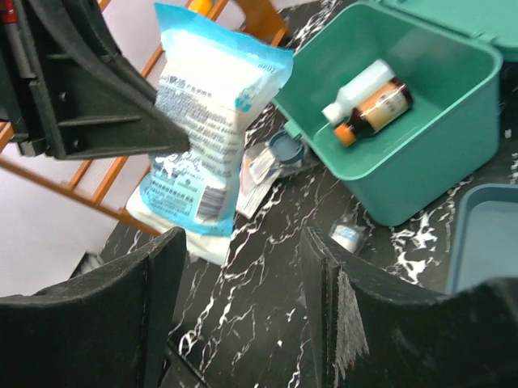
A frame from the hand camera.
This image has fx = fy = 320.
How far into the scene is the small bottle @ (392,100), counting from the camera?
Options: 77.6 cm | 19.3 cm | 38.7 cm
38.7 cm

In this image, is the small bottle @ (392,100) narrower than 8 cm?
Options: Yes | No
Yes

How far do you reckon the white gauze pack @ (222,76) is from the small bottle @ (392,100)?
Options: 18.4 cm | 60.5 cm | 40.7 cm | 27.3 cm
27.3 cm

